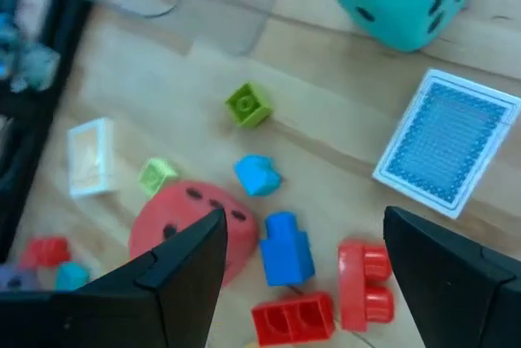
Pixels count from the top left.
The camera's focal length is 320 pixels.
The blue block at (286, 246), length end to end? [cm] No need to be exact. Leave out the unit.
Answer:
6
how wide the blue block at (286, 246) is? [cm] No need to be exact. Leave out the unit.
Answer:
4
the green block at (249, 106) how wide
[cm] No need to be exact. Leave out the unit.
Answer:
3
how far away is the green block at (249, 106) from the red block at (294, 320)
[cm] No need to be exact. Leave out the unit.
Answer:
19
